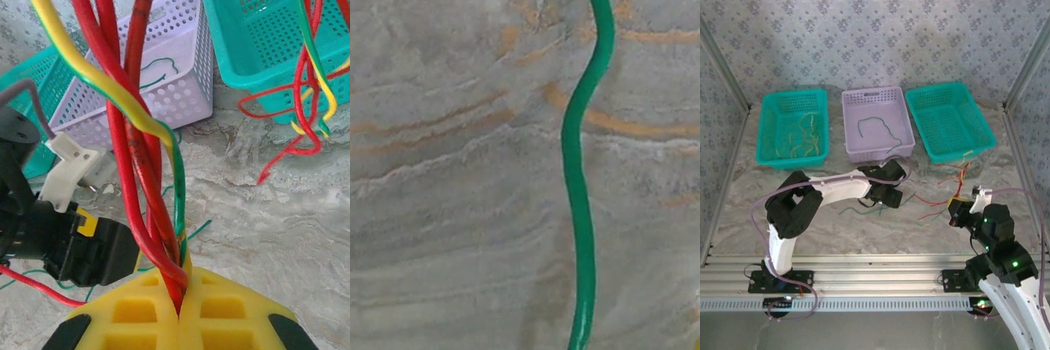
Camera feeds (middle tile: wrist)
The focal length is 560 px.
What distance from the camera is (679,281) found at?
107mm

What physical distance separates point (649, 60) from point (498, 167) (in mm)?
32

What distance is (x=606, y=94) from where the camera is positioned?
99 mm

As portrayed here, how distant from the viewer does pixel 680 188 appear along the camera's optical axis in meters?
0.10

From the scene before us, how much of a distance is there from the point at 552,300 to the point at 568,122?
32 mm

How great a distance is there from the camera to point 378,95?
0.09 m

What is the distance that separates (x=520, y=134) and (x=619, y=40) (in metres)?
0.02

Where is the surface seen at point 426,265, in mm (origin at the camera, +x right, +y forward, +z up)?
(-18, 98, -16)

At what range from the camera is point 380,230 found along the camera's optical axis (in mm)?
96

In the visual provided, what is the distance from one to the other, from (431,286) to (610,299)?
33mm

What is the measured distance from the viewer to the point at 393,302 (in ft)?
0.32

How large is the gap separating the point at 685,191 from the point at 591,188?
0.056 feet

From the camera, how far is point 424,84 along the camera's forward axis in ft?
0.31

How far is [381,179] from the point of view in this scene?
0.10 meters

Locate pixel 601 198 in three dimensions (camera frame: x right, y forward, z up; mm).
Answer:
(13, 102, -4)

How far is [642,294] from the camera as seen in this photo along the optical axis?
106mm

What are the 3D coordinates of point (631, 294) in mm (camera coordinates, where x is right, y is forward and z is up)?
(19, 106, -22)

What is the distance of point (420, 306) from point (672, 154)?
0.05 meters
